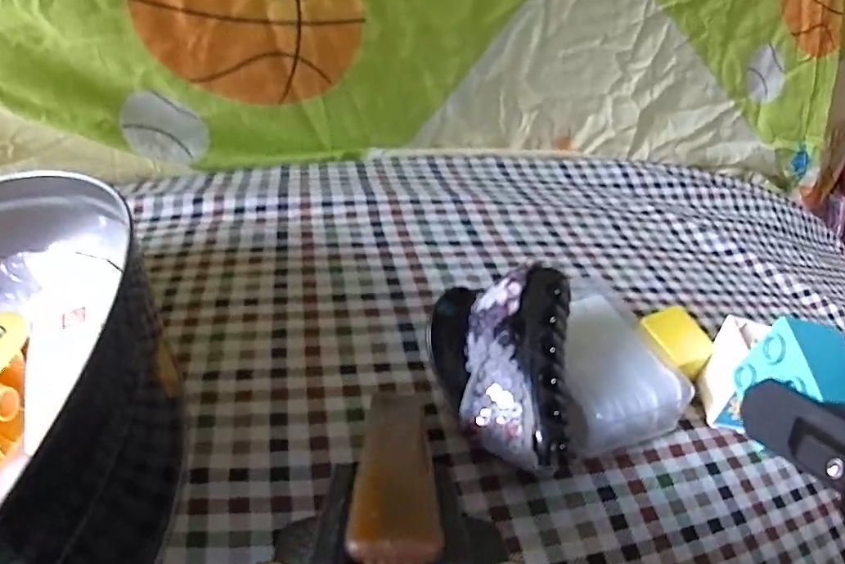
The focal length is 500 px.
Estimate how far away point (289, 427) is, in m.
0.18
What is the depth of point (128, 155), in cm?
31.4
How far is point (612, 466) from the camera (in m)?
0.17
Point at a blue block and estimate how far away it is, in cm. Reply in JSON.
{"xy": [803, 354], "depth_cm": 10.9}
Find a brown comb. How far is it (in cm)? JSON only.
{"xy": [394, 525], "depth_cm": 9.1}
